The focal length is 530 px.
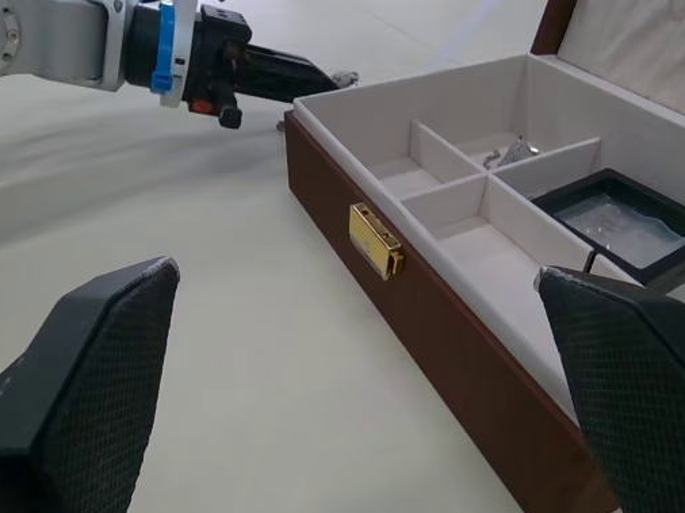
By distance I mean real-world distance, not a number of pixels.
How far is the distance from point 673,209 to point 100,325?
28.1cm

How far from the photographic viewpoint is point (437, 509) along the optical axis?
0.587 ft

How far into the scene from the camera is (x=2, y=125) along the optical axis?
1.267 feet

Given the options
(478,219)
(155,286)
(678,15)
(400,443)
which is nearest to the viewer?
(155,286)

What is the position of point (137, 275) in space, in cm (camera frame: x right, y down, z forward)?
(-3.3, 0.3, 8.4)

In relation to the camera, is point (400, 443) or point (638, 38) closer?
point (400, 443)

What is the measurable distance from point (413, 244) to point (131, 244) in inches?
6.35

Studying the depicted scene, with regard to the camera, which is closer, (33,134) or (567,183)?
(567,183)

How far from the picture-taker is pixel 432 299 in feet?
0.642

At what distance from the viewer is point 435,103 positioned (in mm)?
324

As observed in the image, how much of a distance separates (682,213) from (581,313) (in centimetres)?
21.7

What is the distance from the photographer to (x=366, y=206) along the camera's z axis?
0.737 feet

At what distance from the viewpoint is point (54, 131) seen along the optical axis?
1.235ft

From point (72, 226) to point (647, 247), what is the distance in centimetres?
30.2

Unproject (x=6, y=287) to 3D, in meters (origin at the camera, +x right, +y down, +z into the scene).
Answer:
(-0.170, 0.016, 0.259)

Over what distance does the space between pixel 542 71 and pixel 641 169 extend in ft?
0.291

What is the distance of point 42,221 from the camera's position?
296 millimetres

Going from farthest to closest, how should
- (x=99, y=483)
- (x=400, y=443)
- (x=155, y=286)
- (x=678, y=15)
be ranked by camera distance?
(x=678, y=15), (x=400, y=443), (x=155, y=286), (x=99, y=483)

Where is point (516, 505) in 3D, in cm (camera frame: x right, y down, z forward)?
(5.8, 8.3, 18.0)

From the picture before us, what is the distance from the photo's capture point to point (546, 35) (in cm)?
38.3

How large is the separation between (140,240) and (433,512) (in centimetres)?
19.9

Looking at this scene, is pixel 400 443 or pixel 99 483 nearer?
pixel 99 483

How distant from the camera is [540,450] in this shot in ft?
0.524
